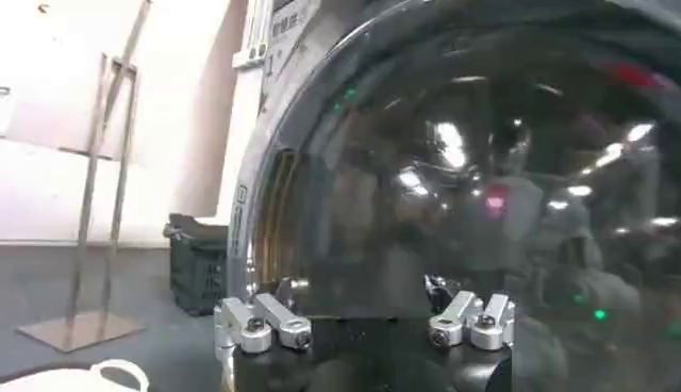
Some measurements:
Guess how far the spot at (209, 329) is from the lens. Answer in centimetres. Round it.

Approximately 157 centimetres.

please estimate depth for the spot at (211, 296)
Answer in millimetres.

Approximately 1724 millimetres.

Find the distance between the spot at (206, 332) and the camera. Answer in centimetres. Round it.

Approximately 153 centimetres.

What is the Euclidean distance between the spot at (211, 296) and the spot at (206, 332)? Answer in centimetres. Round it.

Approximately 23 centimetres.

